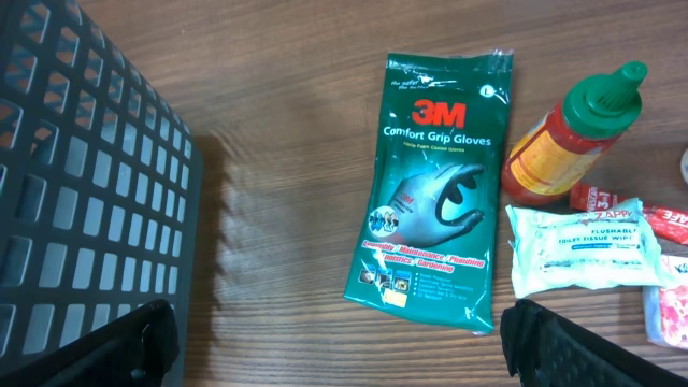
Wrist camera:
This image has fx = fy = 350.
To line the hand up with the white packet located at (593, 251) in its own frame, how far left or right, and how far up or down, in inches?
8.4 inches to the right, then 4.0 inches down.
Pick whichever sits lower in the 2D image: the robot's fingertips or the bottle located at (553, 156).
The robot's fingertips.
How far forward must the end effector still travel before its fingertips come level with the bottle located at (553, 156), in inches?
Approximately 6.9 inches.
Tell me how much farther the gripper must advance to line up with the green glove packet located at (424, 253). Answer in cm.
Approximately 20.7 centimetres.
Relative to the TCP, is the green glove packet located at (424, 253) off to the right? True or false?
True.
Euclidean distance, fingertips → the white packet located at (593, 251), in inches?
Approximately 11.6 inches.
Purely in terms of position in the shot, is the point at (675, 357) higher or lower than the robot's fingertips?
Lower.
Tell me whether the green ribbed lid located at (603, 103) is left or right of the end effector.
Right.
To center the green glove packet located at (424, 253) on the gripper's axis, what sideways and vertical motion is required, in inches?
3.0 inches to the right, then 5.0 inches down.
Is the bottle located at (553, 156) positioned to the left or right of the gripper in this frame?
Right.
